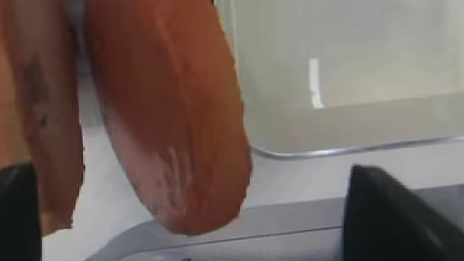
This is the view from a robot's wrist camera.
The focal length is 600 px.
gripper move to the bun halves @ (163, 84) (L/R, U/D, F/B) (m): left by 0.007, then up by 0.002, then forward by 0.046
